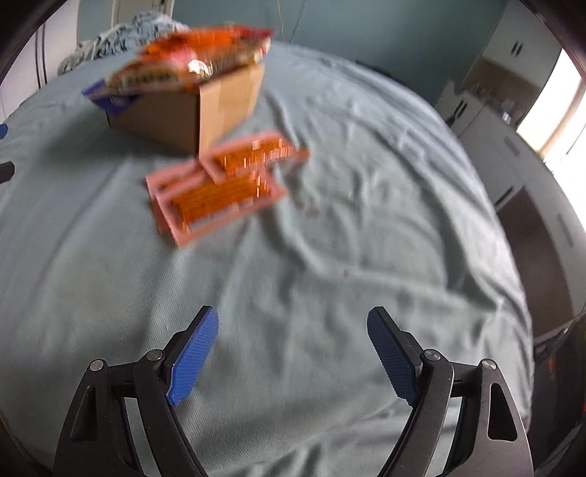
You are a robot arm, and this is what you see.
farther-by the spot at (212, 228) vs the spot at (314, 347) (centimetres)	3.3
the spot at (302, 226) distance from lens (centimetres)	21.2
point-to-point distance the spot at (114, 152)–the spot at (212, 228) (centimetres)	19.5
depth at the spot at (303, 349) (centimetres)	15.2
